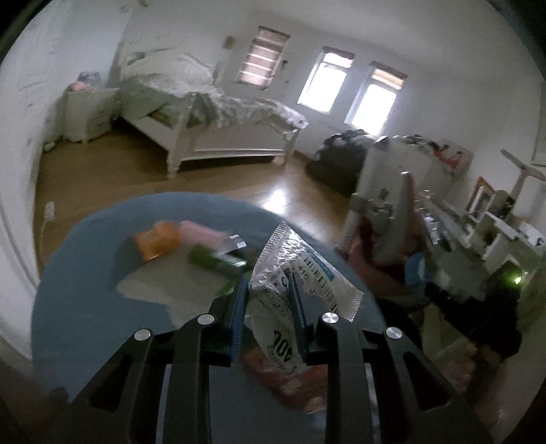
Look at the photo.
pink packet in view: yes
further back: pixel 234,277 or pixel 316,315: pixel 234,277
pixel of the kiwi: not in this picture
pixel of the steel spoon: no steel spoon in this image
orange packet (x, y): 157,240
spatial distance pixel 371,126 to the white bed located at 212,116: 281.0 centimetres
